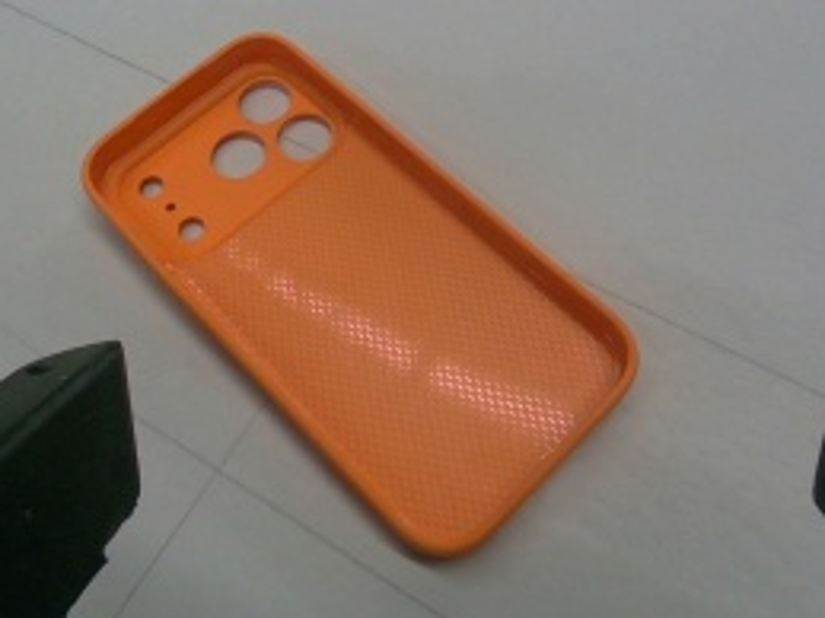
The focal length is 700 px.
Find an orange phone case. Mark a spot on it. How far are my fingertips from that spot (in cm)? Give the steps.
Where the fingertips would meet: pixel (464, 371), depth ≈ 11.2 cm
Orange phone case: pixel (441, 355), depth ≈ 18.2 cm
Ahead = object depth − fingertip depth = 18.2 − 11.2 = 7.0 cm
Right of the fingertips ≈ -0.1 cm
Down from the fingertips ≈ 0.0 cm
Distance = √(ahead² + right² + down²) = √(7.0² + (-0.1)² + 0.0²) = 7.0 cm
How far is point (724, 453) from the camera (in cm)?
16.8
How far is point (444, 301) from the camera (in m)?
0.188
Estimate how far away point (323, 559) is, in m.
0.166
